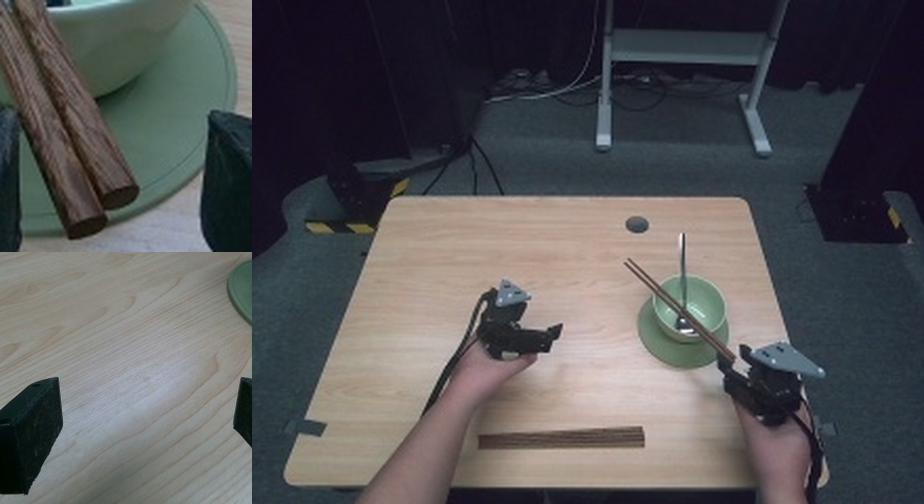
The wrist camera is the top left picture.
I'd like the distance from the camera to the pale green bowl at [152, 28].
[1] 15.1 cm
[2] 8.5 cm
1
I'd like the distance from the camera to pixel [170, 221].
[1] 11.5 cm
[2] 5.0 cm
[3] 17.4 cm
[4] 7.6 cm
3
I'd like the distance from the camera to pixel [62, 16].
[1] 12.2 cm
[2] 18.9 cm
1
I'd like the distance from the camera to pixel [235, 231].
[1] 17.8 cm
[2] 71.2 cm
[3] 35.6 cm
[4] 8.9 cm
4
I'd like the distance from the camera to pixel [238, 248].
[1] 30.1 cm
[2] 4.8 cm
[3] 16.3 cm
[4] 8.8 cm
4
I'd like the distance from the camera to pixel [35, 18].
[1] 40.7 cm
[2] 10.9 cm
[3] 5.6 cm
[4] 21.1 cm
2
